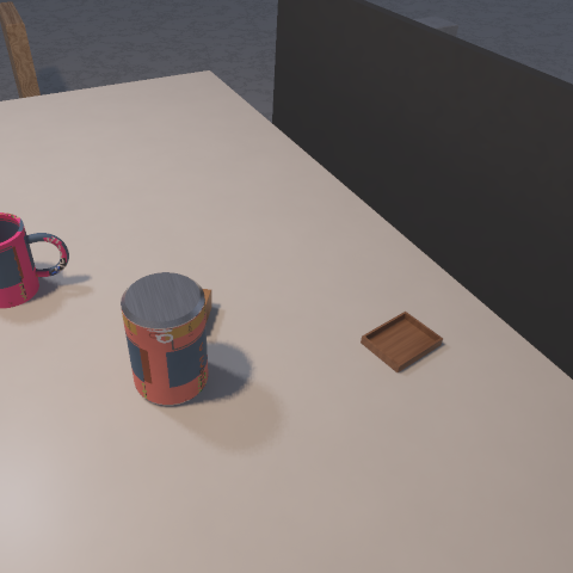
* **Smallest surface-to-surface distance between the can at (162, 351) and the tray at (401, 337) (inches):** 6.6
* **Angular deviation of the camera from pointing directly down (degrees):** 50
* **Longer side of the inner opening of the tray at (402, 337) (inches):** 2.5
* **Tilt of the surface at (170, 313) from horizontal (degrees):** 0
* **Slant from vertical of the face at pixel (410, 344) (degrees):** 90
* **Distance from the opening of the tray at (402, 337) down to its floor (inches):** 0.3
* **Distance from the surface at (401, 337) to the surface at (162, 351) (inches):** 10.7
